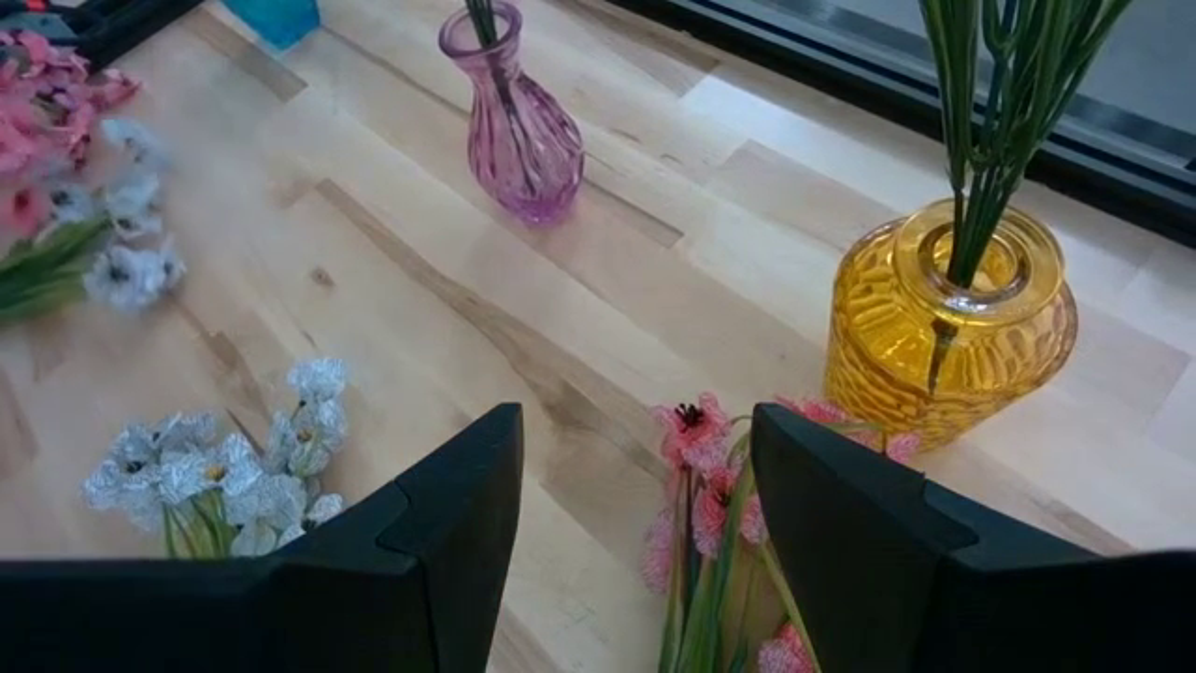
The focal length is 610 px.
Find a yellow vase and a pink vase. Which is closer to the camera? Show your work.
Yellow vase: pixel (944, 348), depth ≈ 18.0 cm
Pink vase: pixel (526, 139), depth ≈ 29.4 cm
Comparison: 18.0 < 29.4
Closer to the camera: yellow vase
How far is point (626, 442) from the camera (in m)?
0.27
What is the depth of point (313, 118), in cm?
43.0
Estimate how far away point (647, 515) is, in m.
0.25
